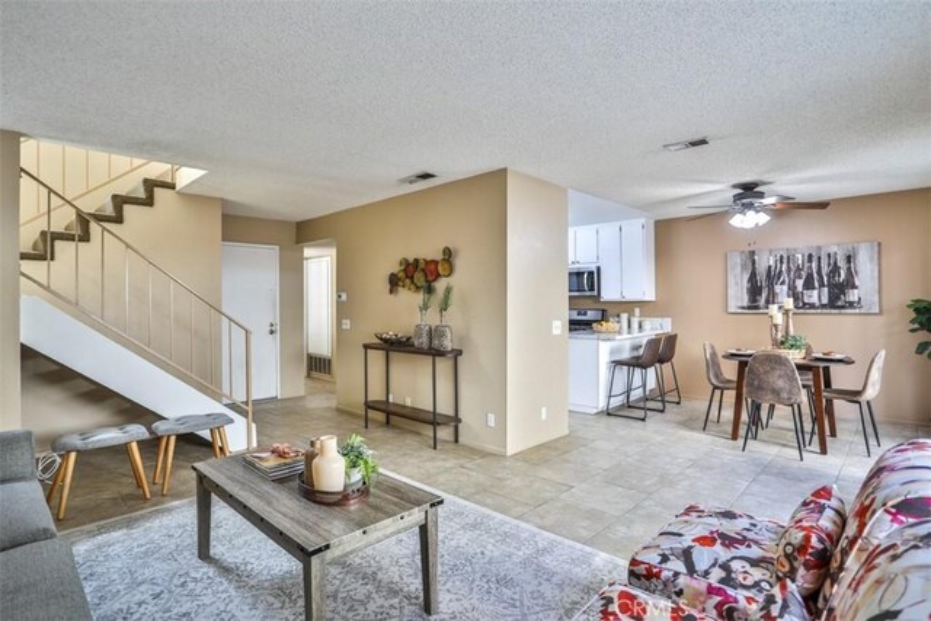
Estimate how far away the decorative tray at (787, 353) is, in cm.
456.2
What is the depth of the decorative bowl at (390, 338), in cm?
500.0
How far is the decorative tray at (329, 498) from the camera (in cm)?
200.8
